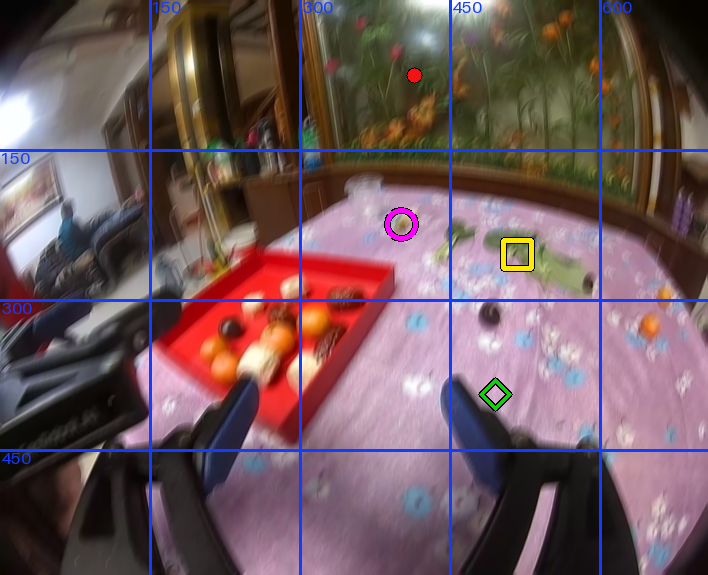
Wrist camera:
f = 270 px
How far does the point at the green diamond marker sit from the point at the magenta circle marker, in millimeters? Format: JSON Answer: {"result_mm": 369}
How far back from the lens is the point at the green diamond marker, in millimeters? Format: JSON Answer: {"result_mm": 206}
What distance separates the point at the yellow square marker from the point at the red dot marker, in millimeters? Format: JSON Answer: {"result_mm": 1222}
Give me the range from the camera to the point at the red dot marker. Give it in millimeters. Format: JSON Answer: {"result_mm": 974}
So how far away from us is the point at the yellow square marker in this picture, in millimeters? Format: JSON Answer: {"result_mm": 385}
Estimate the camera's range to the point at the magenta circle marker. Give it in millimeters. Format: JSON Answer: {"result_mm": 492}
